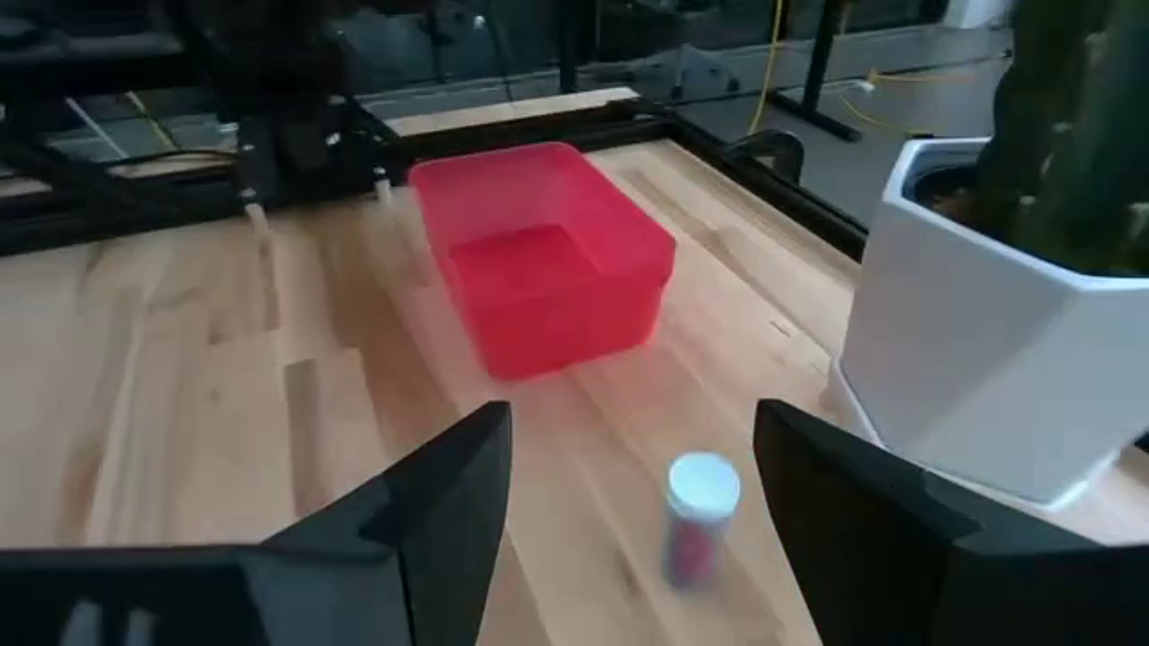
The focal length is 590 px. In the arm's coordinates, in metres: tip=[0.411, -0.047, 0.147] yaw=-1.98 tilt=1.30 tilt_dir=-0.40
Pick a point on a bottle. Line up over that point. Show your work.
Bottle: pixel (701, 512)
Going straight down, the gripper lands: below the picture
Error right in the picture ≈ 0.029 m
Error up in the picture ≈ 0.052 m
Picture right, in the arm's axes = (cos(yaw), sin(yaw)) = (cos(-1.98), sin(-1.98)) = (-0.398, -0.917)
Picture up, in the arm's axes = (-sin(yaw), cos(yaw)) = (0.917, -0.398)
Move = error right · picture right + error up · picture up = 0.029 · (-0.398, -0.917) + 0.052 · (0.917, -0.398) = (0.036, -0.047) m
Target = tip + move = (0.411, -0.047) + (0.036, -0.047) = (0.447, -0.094) m
Length of the move = √(0.036² + (-0.047)²) = 0.059 m
Lined up already (within 0.02 m)? 0.059 ≥ 0.02, so no
